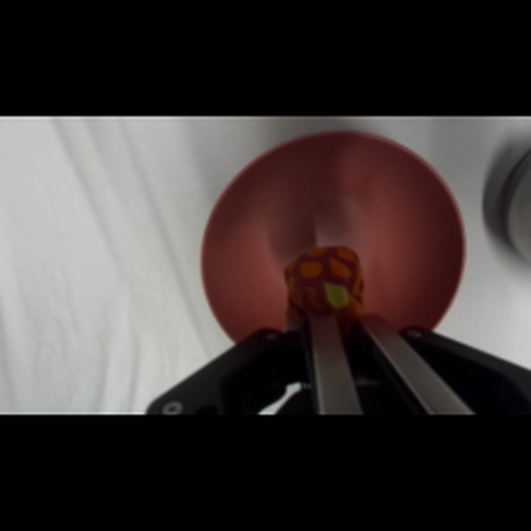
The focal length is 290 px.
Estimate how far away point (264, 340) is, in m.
0.107
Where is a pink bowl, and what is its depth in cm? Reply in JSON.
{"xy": [370, 195], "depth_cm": 22.1}
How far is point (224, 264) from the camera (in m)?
0.213
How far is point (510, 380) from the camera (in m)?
0.081
